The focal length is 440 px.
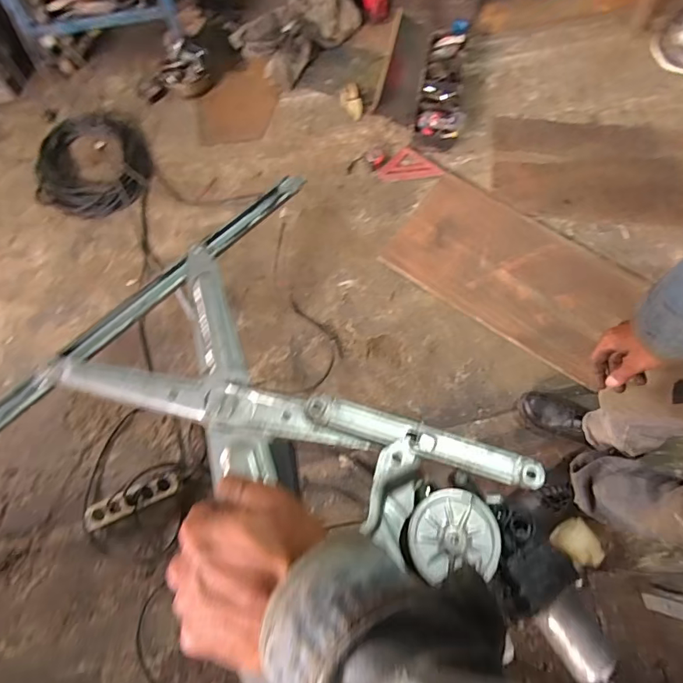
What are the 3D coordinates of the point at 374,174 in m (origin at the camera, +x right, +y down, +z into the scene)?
(0.117, -0.591, 1.565)

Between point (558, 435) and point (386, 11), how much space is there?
179.0 centimetres

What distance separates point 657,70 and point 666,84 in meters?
0.100

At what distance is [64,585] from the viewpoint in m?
1.120

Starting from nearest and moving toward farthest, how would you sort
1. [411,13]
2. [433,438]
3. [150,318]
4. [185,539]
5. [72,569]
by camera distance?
[185,539] → [433,438] → [72,569] → [150,318] → [411,13]

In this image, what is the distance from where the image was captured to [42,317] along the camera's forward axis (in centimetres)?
139.9

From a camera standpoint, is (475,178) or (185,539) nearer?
(185,539)

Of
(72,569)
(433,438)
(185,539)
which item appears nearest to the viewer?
(185,539)

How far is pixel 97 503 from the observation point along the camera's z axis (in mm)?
1168

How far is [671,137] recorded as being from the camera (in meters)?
1.561

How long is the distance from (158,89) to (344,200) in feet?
3.030

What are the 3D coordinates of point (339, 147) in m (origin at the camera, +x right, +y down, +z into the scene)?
(-0.008, -0.718, 1.632)

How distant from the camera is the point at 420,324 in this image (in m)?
1.339

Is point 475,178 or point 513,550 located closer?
point 513,550

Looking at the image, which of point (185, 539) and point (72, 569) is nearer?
point (185, 539)

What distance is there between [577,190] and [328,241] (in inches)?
33.67

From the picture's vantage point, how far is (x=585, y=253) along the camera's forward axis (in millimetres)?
1402

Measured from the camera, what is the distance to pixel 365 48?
183.7cm

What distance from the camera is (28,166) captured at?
167.6 cm

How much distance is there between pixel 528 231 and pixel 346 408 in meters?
1.329

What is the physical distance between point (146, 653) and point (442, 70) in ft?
6.776

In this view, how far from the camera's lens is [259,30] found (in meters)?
1.791

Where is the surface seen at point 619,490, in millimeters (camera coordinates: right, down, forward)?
(548, 294, 870)
